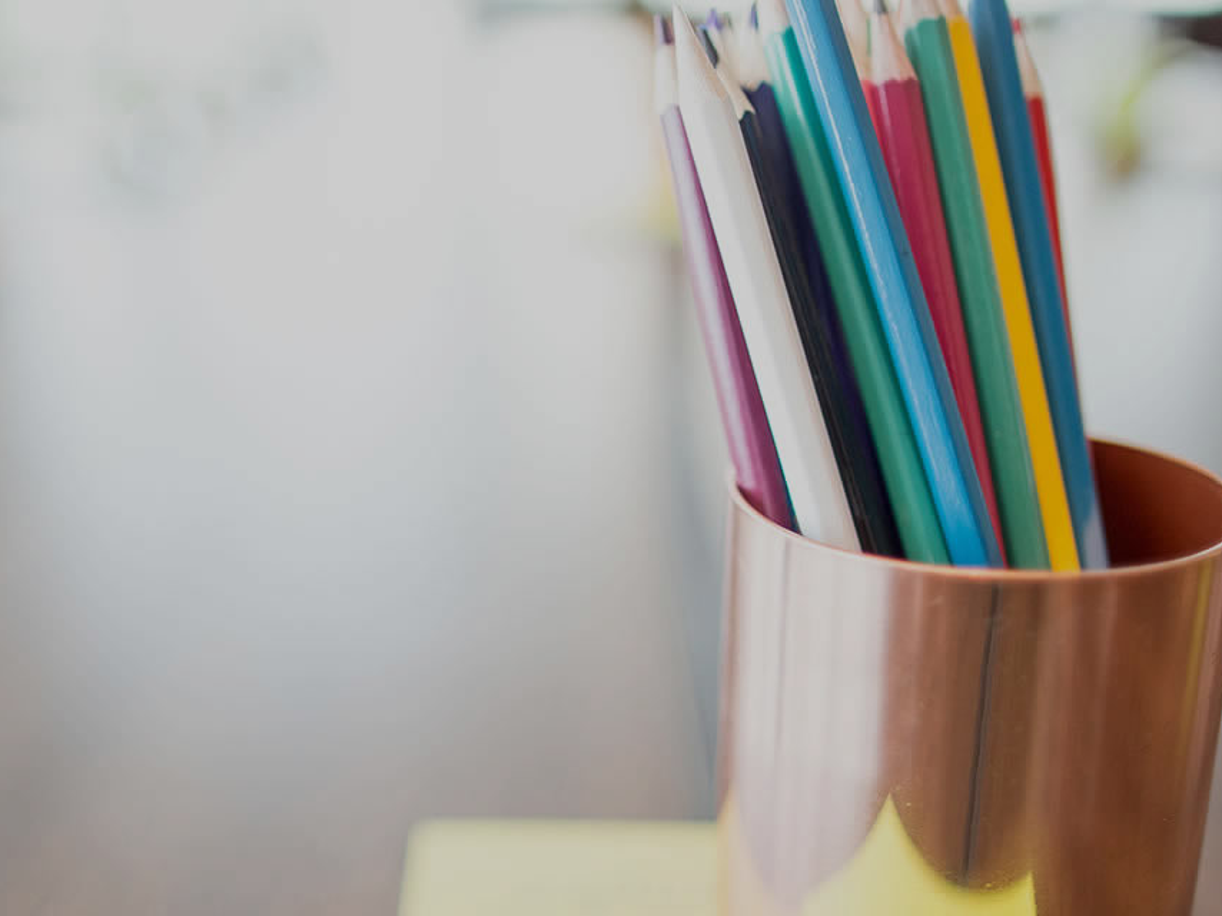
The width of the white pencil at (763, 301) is 0.6 cm.
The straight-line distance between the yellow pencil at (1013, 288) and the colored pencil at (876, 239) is 2.9 cm.
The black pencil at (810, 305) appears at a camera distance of 23.7 cm.
